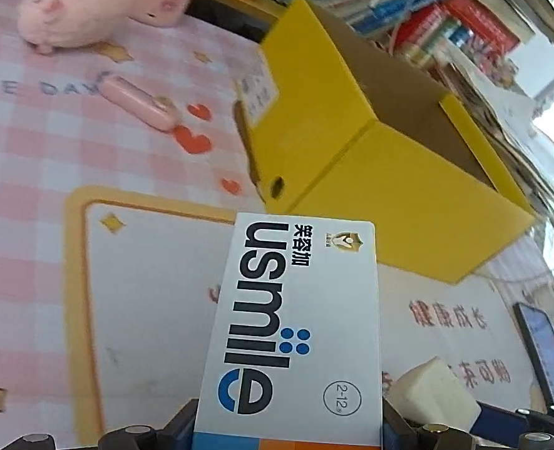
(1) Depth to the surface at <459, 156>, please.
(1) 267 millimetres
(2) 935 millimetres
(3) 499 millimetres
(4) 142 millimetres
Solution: (3)
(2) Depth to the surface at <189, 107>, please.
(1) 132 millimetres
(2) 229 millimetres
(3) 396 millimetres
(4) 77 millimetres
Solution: (3)
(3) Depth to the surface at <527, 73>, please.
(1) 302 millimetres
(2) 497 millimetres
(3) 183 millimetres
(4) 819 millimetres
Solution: (4)
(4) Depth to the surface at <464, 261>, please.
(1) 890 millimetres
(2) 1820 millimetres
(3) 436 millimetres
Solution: (3)
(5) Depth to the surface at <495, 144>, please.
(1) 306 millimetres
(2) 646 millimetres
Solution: (2)
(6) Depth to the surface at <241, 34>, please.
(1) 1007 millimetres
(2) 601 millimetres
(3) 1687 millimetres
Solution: (2)
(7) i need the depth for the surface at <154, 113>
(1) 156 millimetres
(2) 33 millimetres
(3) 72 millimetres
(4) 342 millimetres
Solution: (4)
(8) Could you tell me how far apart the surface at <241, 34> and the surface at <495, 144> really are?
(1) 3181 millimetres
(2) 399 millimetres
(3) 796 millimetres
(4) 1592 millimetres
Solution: (2)
